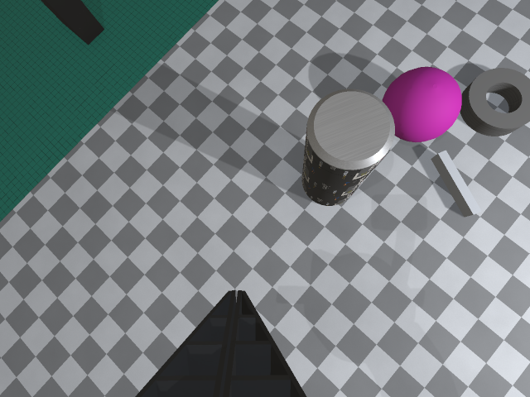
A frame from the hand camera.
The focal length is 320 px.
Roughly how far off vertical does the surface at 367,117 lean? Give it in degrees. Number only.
90
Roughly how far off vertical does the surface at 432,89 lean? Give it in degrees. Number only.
83
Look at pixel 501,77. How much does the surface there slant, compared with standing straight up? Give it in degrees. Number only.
90
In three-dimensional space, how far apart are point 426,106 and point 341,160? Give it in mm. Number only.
128
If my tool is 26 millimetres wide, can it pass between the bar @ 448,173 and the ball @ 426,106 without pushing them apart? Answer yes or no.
no
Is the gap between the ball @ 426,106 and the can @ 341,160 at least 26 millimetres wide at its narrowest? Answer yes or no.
yes
